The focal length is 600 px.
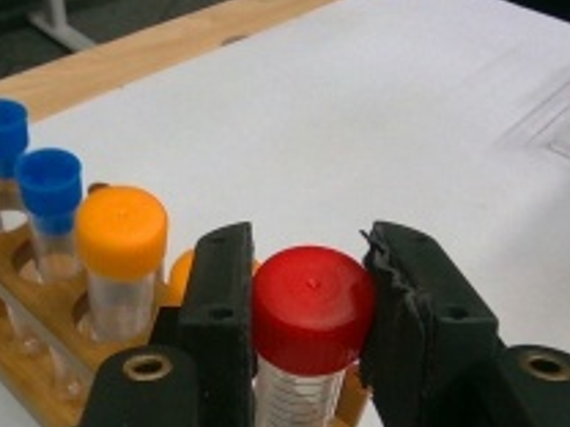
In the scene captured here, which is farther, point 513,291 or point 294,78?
point 294,78

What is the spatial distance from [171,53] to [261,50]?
0.270 ft

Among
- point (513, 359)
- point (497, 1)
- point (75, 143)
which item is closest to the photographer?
point (513, 359)

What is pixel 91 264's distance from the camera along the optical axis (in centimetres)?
13.4

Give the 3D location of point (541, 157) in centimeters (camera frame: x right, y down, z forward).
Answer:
(17.1, -3.7, 41.1)

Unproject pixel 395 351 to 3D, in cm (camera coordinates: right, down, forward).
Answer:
(1.6, 2.0, 8.4)

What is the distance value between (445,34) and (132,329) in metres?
0.477

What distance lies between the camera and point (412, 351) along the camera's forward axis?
7.8 centimetres

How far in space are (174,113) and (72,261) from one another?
253 mm

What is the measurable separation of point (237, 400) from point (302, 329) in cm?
1.7

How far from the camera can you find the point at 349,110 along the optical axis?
1.418 feet

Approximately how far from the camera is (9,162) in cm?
17.2

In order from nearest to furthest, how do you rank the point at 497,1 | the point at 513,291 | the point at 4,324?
the point at 4,324 < the point at 513,291 < the point at 497,1

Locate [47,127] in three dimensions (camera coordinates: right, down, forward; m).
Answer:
(-0.152, -0.055, 0.377)

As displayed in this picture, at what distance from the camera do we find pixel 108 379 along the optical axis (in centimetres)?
6.6

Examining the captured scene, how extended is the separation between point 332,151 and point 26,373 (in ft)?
0.773

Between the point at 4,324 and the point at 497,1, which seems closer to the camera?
the point at 4,324

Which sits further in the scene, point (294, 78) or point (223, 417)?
point (294, 78)

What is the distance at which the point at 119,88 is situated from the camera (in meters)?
0.463

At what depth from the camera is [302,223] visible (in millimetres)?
333

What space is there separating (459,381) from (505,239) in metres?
0.284

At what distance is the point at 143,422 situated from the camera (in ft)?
0.195

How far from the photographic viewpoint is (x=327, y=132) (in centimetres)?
40.8
